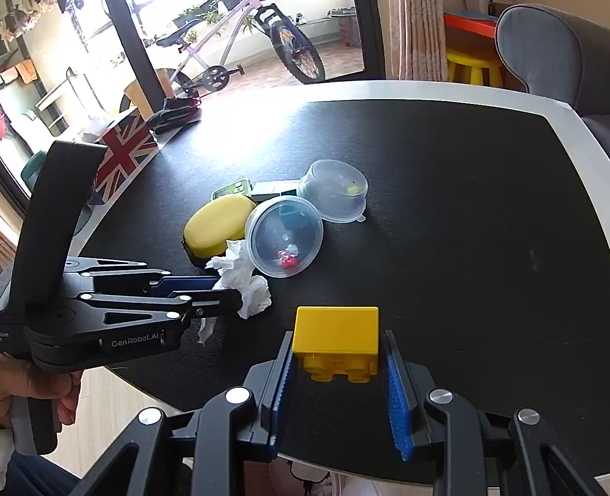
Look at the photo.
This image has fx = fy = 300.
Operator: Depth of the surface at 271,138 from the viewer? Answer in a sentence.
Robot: From where the picture was taken, the surface at 271,138 is about 15.2 in away.
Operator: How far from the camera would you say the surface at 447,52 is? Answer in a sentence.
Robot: The distance from the camera to the surface at 447,52 is 39.7 in.
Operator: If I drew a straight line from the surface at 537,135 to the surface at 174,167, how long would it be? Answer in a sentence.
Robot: The distance separating the surface at 537,135 and the surface at 174,167 is roughly 20.3 in.
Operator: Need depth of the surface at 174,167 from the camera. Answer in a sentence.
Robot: The scene depth at the surface at 174,167 is 16.5 in.
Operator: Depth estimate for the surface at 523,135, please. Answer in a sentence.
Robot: The scene depth at the surface at 523,135 is 11.0 in.
